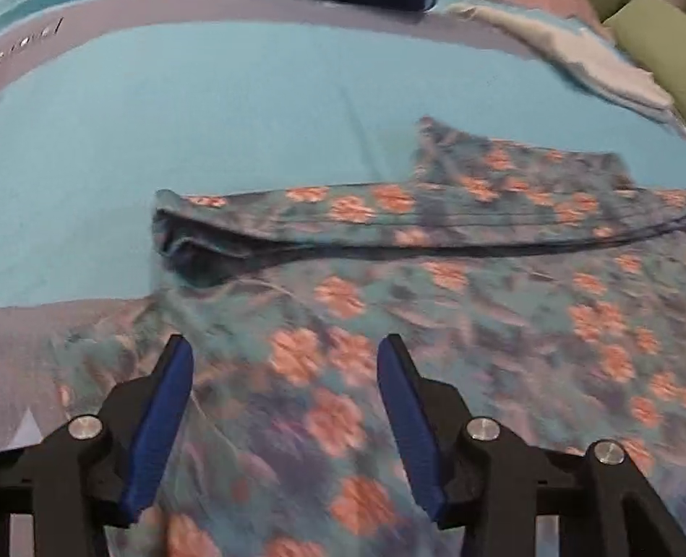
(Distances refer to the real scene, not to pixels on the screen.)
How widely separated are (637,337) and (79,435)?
9.77 inches

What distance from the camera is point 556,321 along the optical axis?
0.199 m

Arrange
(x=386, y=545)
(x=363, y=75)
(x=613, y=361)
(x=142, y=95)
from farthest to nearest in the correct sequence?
(x=363, y=75), (x=142, y=95), (x=613, y=361), (x=386, y=545)

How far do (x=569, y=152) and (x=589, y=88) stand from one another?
17.9 cm

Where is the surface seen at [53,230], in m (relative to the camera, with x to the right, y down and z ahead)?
(-0.136, -0.020, 0.178)

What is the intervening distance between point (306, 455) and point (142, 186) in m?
0.149

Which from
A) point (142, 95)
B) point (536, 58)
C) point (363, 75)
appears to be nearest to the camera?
point (142, 95)

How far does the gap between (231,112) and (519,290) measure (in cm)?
18.6

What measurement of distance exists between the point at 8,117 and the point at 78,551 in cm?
33.3

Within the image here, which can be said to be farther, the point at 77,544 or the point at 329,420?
the point at 329,420

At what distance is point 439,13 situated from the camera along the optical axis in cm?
43.3

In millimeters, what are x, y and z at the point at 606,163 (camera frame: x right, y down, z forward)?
(219, -86, 311)

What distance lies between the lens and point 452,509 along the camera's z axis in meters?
0.070

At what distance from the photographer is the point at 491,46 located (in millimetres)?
392

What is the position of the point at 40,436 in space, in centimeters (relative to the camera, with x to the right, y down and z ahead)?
(-10.7, 6.1, 12.7)

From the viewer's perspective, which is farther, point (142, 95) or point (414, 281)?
point (142, 95)

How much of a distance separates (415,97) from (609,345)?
0.673 ft

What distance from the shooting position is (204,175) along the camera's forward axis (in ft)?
0.684

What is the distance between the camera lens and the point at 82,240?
6.95 inches

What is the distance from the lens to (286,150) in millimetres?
230

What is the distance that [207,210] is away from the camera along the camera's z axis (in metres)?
0.180

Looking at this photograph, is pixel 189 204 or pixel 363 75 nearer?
pixel 189 204

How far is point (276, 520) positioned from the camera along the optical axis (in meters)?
0.116
